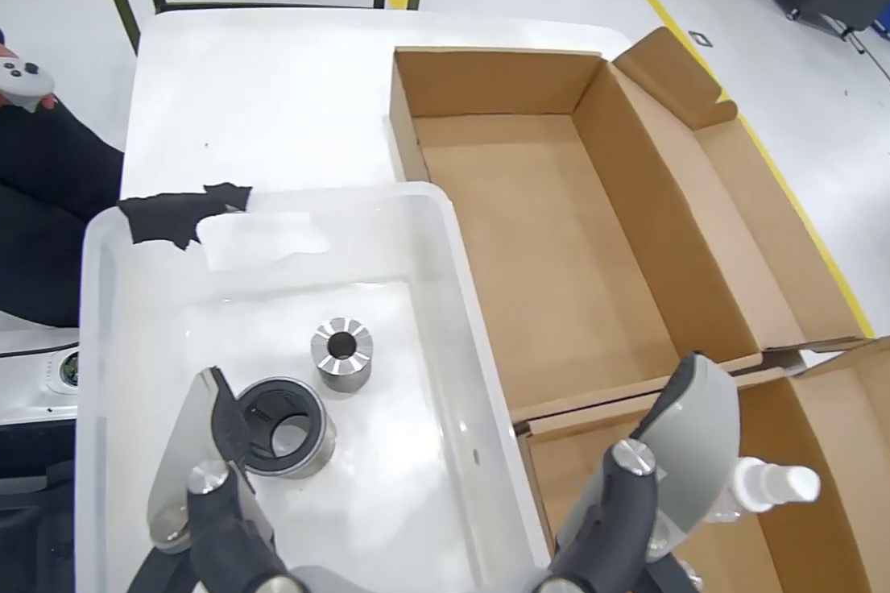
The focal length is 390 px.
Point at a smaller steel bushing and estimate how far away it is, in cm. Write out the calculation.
Position in the image: (341, 371)
Endpoints: (312, 355), (371, 355)
Size in pixels = 371 - 312 = 59 px
Real size ≈ 3.6 cm
Distance = focal length · real size / size in pixels = 390 · 3.6 / 59 = 23.8 cm
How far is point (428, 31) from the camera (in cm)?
43.6
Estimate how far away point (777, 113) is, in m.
1.692
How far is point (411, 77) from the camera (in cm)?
33.9
